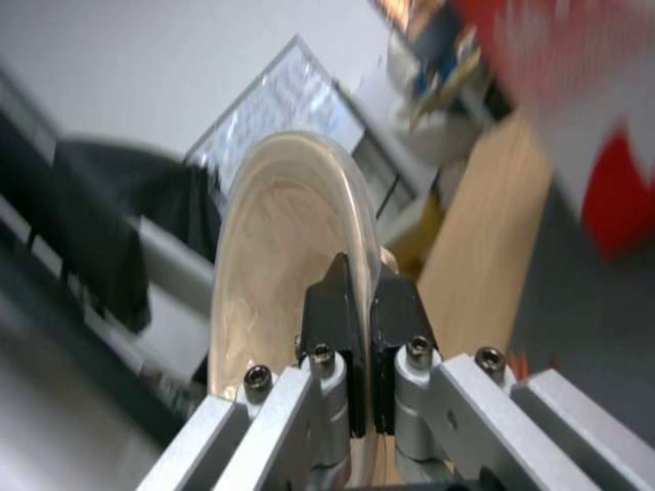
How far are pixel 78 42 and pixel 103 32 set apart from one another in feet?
0.534

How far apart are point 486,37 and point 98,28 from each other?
9.174 ft

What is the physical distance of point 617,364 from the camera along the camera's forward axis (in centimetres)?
27.3

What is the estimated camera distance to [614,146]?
0.304 metres

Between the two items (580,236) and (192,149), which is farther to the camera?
(192,149)

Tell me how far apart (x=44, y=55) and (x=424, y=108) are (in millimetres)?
2376

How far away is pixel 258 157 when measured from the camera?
0.159m

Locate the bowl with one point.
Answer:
(286,225)

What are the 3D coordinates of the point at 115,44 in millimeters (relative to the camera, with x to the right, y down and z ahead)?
(-1473, -1068, 2310)

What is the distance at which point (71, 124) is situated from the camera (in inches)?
83.26

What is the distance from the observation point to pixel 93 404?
0.594 m

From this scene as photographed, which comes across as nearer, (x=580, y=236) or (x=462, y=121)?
(x=580, y=236)

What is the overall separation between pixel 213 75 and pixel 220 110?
229mm

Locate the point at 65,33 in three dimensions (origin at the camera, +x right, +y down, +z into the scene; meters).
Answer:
(-1.731, -1.067, 2.189)

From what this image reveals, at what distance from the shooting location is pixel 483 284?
0.476 metres

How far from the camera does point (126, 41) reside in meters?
2.345

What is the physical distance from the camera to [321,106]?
2.869 metres

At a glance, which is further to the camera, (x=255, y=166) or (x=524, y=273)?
(x=524, y=273)
